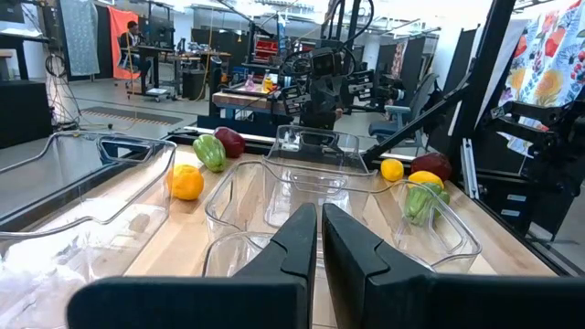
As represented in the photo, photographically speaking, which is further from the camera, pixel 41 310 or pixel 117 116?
pixel 117 116

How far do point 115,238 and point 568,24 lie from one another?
3317mm

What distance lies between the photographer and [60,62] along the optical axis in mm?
3801

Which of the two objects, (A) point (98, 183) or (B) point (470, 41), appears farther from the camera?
(B) point (470, 41)

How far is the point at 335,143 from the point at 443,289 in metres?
0.71

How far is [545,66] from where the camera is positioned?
8.157 feet

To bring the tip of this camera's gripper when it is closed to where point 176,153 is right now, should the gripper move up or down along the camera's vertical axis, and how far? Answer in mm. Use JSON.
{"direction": "up", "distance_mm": 52}

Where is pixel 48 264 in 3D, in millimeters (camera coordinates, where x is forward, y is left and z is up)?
(319, 267, -106)

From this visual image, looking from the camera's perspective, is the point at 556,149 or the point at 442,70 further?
the point at 442,70

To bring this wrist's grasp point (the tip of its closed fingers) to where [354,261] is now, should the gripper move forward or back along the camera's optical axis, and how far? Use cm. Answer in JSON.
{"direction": "back", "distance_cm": 4.4}

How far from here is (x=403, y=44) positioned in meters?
4.37

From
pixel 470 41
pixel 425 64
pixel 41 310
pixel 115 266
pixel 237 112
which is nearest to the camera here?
pixel 41 310

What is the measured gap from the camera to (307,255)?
67 millimetres

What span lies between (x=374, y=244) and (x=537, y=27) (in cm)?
369.6

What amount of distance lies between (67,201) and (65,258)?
0.14 m

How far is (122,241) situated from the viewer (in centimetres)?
37.2

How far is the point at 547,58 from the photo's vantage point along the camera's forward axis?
247.8cm

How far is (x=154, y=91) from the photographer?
17.364ft

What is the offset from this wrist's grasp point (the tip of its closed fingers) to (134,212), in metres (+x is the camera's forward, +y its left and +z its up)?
(0.327, 0.246, -0.048)

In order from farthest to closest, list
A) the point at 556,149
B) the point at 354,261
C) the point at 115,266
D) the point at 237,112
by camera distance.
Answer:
the point at 237,112, the point at 556,149, the point at 115,266, the point at 354,261

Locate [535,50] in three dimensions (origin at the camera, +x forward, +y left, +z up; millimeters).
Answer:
(2664, -2191, 1058)

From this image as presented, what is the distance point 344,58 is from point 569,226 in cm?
248.6

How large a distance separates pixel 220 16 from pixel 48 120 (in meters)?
2.86

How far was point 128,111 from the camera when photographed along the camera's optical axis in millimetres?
4315

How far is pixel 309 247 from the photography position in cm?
7.1

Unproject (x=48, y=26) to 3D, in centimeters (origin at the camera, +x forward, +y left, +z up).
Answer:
(380.1, 318.2, 181.6)

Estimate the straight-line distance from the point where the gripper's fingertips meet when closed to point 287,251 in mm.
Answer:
42
